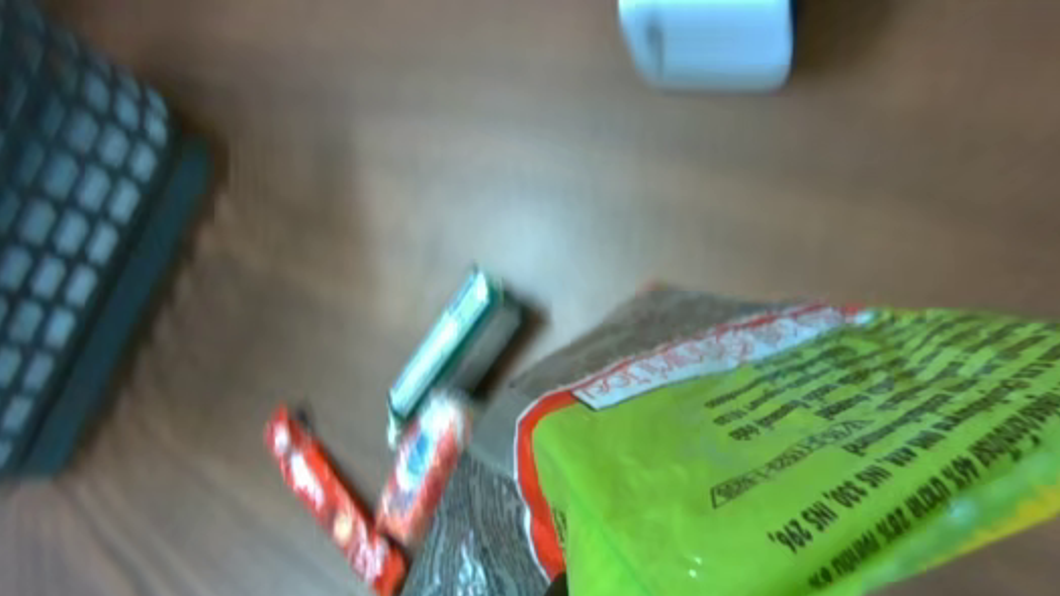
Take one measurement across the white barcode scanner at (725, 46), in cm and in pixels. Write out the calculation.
Physical size ≈ 8.9 cm
Endpoints: (628, 46), (791, 46)
Size in pixels = 791 − 628 = 163 px
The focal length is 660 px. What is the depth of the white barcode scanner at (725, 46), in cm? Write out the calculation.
Depth = focal length × physical size / size in pixels = 660 × 8.9 / 163 = 36.0 cm
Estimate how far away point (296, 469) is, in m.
0.418
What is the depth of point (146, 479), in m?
0.490
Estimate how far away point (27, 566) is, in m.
0.524
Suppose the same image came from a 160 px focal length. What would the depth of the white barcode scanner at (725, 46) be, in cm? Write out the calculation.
Depth = focal length × physical size / size in pixels = 160 × 8.9 / 163 = 8.7 cm
